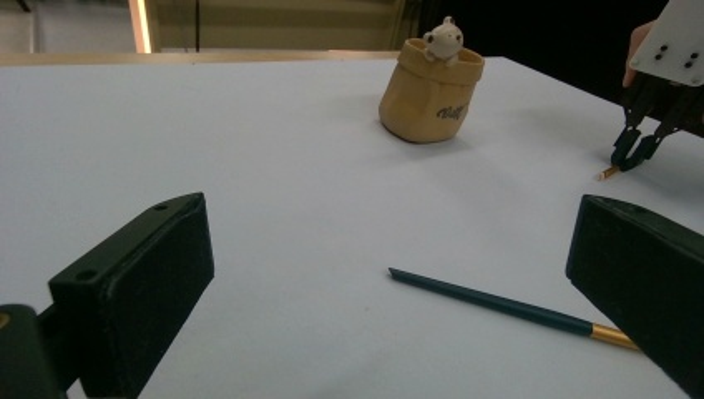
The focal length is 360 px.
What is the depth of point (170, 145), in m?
0.262
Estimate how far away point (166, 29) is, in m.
1.327
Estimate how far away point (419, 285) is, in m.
0.196
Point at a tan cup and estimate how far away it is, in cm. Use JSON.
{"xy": [424, 107], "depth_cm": 31.1}
